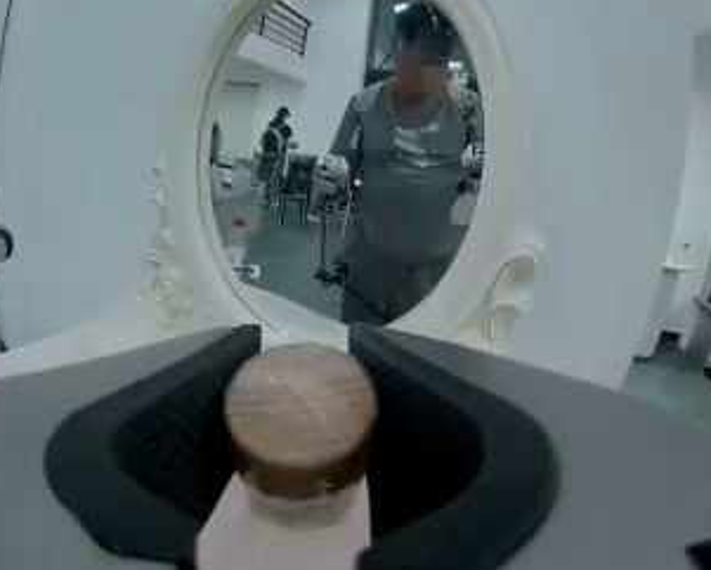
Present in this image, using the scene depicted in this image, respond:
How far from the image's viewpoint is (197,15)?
1.427ft

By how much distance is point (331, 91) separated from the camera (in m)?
0.444

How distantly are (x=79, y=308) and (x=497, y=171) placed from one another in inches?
40.32

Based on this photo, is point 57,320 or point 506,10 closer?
point 506,10

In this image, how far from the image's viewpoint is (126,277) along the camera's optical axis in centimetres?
67.5

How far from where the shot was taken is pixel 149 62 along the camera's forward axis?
1.656ft

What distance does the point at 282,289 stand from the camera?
57.0cm

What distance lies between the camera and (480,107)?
37.1 cm

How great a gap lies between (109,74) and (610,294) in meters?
0.951

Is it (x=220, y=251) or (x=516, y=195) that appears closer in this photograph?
(x=516, y=195)

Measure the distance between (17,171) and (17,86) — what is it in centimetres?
31.1

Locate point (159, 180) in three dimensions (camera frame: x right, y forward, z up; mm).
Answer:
(-341, 548, 165)

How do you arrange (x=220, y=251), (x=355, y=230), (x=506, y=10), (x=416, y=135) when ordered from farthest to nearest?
(x=220, y=251) > (x=355, y=230) > (x=416, y=135) > (x=506, y=10)

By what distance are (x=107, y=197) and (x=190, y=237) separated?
0.943 feet

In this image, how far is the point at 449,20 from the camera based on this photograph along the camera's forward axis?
340 millimetres

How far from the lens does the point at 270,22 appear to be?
0.424 meters

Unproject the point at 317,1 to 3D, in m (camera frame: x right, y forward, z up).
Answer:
(-0.045, 0.392, 0.391)
